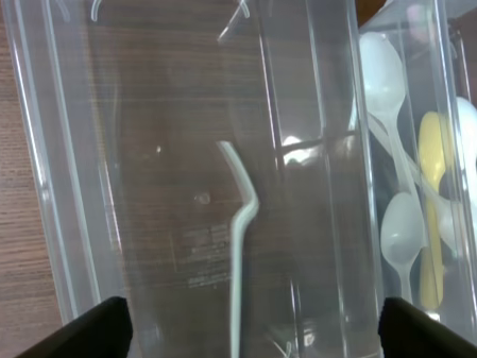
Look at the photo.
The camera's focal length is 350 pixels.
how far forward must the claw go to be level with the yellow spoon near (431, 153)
Something like 18.8 centimetres.

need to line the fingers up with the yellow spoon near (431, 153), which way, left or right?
I'd say right.

